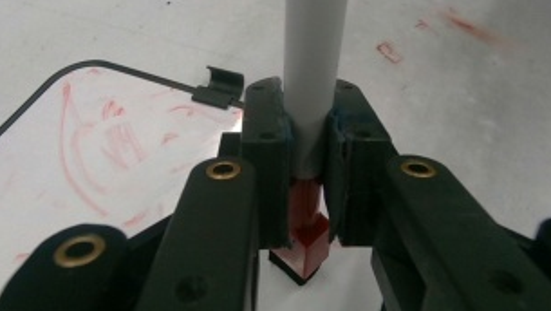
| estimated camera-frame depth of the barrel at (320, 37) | 0.087 m. |
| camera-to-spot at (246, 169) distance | 0.079 m. |
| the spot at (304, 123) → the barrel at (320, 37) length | 0.023 m. |
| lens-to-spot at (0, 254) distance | 0.133 m. |
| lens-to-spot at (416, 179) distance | 0.077 m. |
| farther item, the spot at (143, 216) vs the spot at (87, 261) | The spot at (143, 216). |
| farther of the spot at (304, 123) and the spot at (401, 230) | The spot at (304, 123). |
